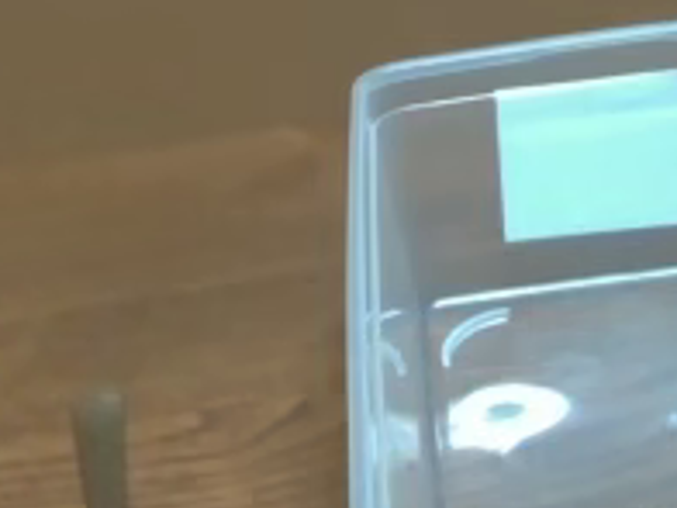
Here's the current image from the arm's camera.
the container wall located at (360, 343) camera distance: 252 mm
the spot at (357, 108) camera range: 372 mm
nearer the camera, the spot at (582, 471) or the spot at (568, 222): the spot at (582, 471)
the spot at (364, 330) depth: 258 mm
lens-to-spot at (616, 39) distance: 395 mm
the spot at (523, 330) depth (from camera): 418 mm
